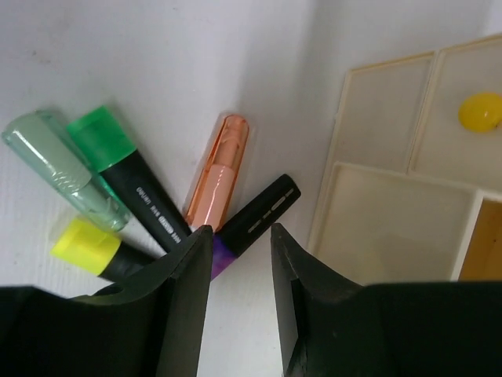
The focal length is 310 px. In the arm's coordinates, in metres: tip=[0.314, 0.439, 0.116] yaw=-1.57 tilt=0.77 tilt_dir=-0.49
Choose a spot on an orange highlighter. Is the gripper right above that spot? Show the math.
Orange highlighter: pixel (209, 202)
Going straight down, the gripper lands at: (201, 199)
Gap right in the picture ≈ 0.006 m
Gap up in the picture ≈ -0.003 m
Picture right, in the arm's axes = (cos(yaw), sin(yaw)) = (cos(-1.57), sin(-1.57)) = (0.001, -1.000)
Picture up, in the arm's axes = (-sin(yaw), cos(yaw)) = (1.000, 0.001)
Move = gap right × picture right + gap up × picture up = 0.006 × (0.001, -1.000) + (-0.003) × (1.000, 0.001) = (-0.003, -0.006) m
Target = tip + move = (0.314, 0.439) + (-0.003, -0.006) = (0.311, 0.433) m
Length of the move = √((-0.003)² + (-0.006)²) = 0.007 m
Lined up (within 0.02 m)? 0.007 < 0.02, so yes
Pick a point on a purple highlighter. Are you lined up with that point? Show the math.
Purple highlighter: pixel (245, 228)
Going straight down, the gripper lands at: (201, 199)
Gap right in the picture ≈ 0.032 m
Gap up in the picture ≈ -0.026 m
Picture right, in the arm's axes = (cos(yaw), sin(yaw)) = (cos(-1.57), sin(-1.57)) = (0.001, -1.000)
Picture up, in the arm's axes = (-sin(yaw), cos(yaw)) = (1.000, 0.001)
Move = gap right × picture right + gap up × picture up = 0.032 × (0.001, -1.000) + (-0.026) × (1.000, 0.001) = (-0.026, -0.032) m
Target = tip + move = (0.314, 0.439) + (-0.026, -0.032) = (0.288, 0.407) m
Length of the move = √((-0.026)² + (-0.032)²) = 0.041 m
Lined up (within 0.02 m)? 0.041 ≥ 0.02, so no
